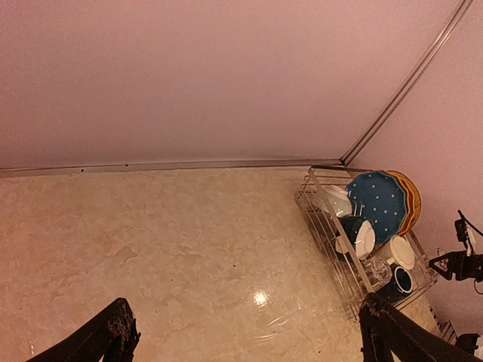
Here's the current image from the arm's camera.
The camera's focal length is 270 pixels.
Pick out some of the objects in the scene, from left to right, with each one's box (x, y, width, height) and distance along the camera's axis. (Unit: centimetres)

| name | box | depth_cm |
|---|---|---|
| metal dish rack | [295, 166, 143, 155] | 59.9 |
| white bowl | [314, 185, 38, 32] | 60.4 |
| blue plate | [346, 171, 62, 74] | 64.9 |
| clear glass cup | [361, 256, 31, 35] | 48.7 |
| white cup | [374, 235, 41, 35] | 57.1 |
| dark blue mug | [377, 266, 37, 38] | 49.4 |

